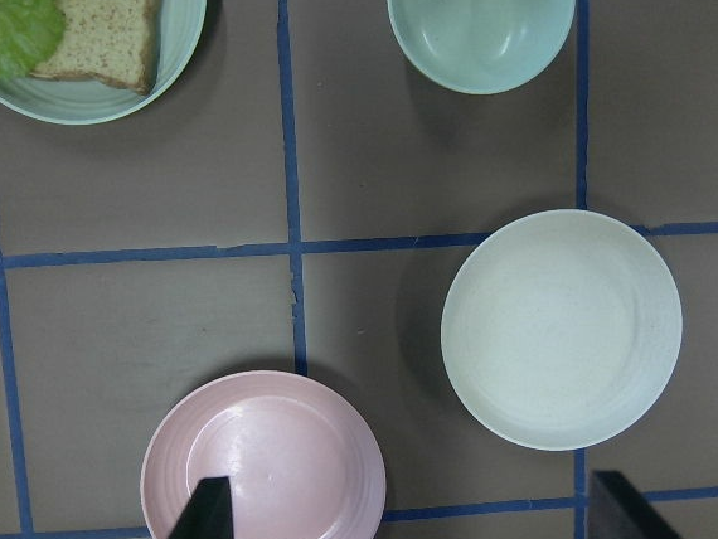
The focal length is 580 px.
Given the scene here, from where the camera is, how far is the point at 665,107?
0.491 m

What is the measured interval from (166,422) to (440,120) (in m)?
0.342

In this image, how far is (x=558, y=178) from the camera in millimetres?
494

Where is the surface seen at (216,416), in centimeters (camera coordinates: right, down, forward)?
(-12.3, 12.7, 50.3)

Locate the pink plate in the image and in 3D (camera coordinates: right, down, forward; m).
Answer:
(263, 470), at (-0.083, 0.176, 0.510)

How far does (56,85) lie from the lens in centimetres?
46.2

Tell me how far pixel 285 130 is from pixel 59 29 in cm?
18.3

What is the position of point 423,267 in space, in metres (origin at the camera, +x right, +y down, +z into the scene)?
(0.055, -0.002, 0.498)

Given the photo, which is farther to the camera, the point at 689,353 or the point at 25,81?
the point at 689,353

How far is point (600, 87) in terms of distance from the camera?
0.487m

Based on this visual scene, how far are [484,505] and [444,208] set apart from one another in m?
0.270

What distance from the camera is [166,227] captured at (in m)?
0.485

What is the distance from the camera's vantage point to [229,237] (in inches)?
19.22

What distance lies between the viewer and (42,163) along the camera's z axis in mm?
476

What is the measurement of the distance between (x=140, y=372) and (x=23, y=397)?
0.333 ft

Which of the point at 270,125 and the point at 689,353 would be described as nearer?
the point at 270,125

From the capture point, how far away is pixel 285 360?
1.648 feet

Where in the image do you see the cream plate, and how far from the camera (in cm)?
(561,329), 50.4 cm

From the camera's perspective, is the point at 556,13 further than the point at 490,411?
No
